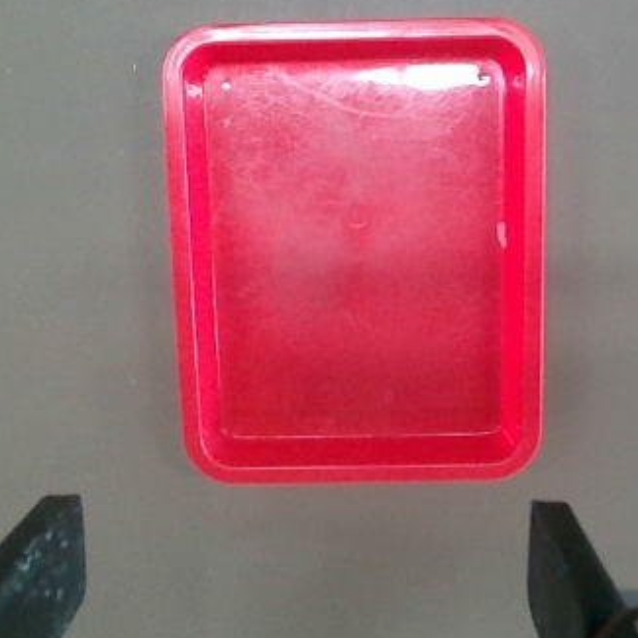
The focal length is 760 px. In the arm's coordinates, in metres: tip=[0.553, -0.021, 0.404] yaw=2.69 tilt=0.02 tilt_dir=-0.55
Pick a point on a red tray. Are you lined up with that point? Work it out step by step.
Red tray: at (356, 173)
Where the gripper would land: (358, 257)
Error right in the image ≈ -0.001 m
Error up in the image ≈ 0.063 m
Image right, in the arm's axes = (cos(yaw), sin(yaw)) = (cos(2.69), sin(2.69)) = (-0.900, 0.436)
Image up, in the arm's axes = (-sin(yaw), cos(yaw)) = (-0.436, -0.900)
Move = error right * image right + error up * image up = -0.001 * (-0.900, 0.436) + 0.063 * (-0.436, -0.900) = (-0.027, -0.057) m
New position = tip + move = (0.553, -0.021) + (-0.027, -0.057) = (0.526, -0.078) m
Distance to move = sqrt((-0.027)^2 + (-0.057)^2) = 0.063 m
Lined up (within 0.02 m)? 0.063 >= 0.02, so no
